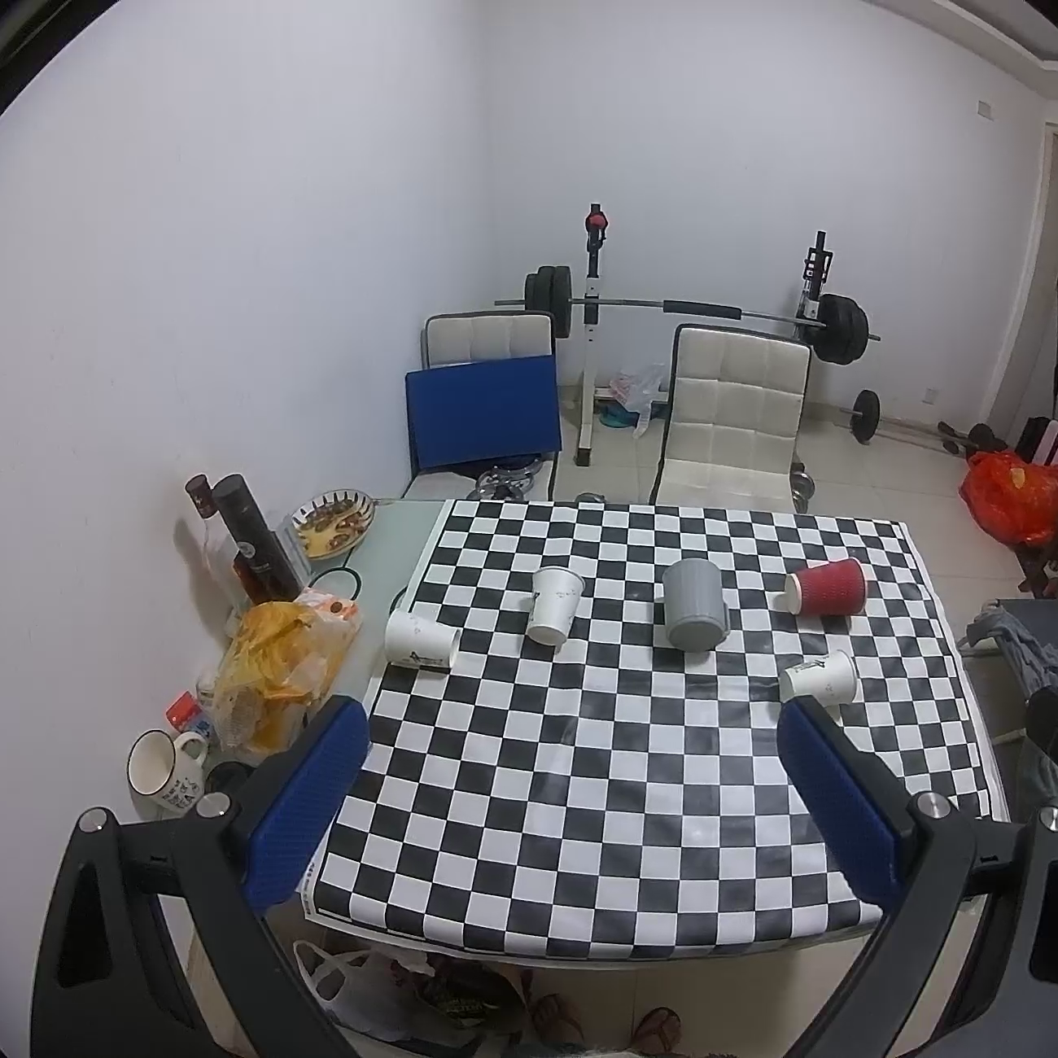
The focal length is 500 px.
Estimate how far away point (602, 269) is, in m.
2.011
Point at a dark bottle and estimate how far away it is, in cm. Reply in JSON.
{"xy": [254, 538], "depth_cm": 57.6}
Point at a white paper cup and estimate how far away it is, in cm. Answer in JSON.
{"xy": [555, 605], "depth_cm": 65.4}
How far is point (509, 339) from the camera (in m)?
1.400
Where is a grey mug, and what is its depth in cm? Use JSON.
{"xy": [693, 605], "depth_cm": 62.3}
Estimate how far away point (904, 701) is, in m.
0.581
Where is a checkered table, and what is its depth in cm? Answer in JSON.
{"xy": [649, 798], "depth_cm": 51.9}
